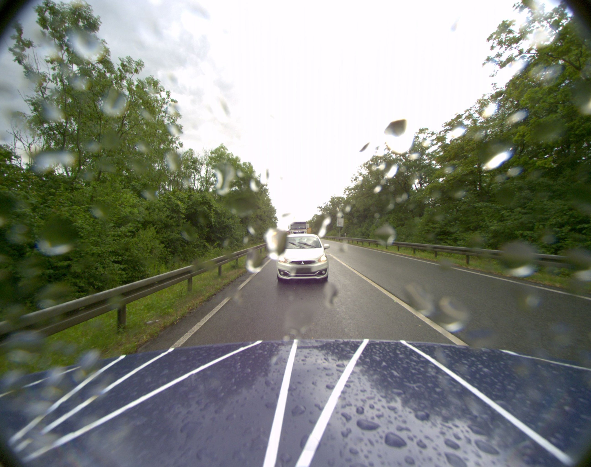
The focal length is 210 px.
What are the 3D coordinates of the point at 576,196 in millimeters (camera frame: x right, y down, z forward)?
(9799, -1357, 7263)

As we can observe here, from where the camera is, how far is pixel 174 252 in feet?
37.2

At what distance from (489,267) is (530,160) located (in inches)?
263

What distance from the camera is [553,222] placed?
294 inches

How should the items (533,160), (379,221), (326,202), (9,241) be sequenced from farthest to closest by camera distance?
(326,202), (379,221), (533,160), (9,241)

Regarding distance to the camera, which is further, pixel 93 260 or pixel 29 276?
pixel 93 260

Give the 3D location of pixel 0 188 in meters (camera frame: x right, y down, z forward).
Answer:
(-8.25, -1.32, 5.78)

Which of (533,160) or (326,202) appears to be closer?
(533,160)

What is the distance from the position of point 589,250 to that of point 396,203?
19813 millimetres

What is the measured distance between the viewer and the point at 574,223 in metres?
7.00

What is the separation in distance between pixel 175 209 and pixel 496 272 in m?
14.1

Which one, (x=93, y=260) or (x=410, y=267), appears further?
(x=410, y=267)

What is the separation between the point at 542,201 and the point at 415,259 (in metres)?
5.44

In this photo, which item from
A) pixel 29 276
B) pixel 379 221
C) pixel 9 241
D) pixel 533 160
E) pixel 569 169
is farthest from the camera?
pixel 379 221

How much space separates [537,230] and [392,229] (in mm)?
13911

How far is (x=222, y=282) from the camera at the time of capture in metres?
6.77

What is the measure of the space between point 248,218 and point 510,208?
82.8ft

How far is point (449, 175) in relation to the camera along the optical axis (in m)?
14.0

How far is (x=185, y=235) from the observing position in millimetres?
12021

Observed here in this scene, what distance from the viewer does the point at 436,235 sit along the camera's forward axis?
13.5 meters

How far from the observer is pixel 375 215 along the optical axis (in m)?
32.1

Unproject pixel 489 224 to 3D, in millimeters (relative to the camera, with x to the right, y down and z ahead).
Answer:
(10216, -609, 10976)

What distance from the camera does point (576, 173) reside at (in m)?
9.52
